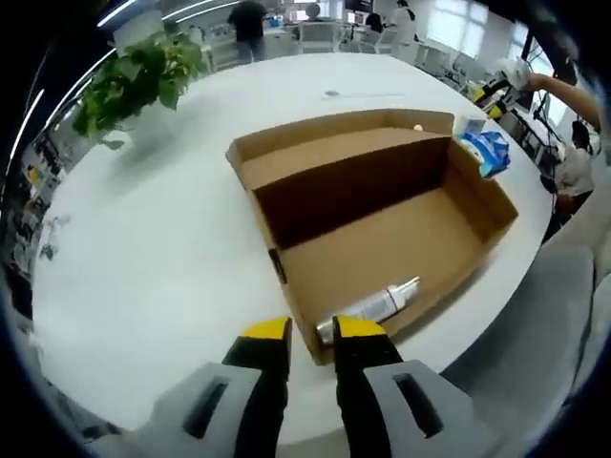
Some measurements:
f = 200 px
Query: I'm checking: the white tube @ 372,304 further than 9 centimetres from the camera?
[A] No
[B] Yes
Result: B
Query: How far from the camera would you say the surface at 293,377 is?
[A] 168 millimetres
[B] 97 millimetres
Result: A
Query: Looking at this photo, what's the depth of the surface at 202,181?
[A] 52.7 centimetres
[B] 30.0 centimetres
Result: B
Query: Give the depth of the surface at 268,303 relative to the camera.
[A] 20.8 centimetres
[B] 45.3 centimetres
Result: A
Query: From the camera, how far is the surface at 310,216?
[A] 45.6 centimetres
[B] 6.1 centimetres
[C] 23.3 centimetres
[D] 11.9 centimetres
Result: C
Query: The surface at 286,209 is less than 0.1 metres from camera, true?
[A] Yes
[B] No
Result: B
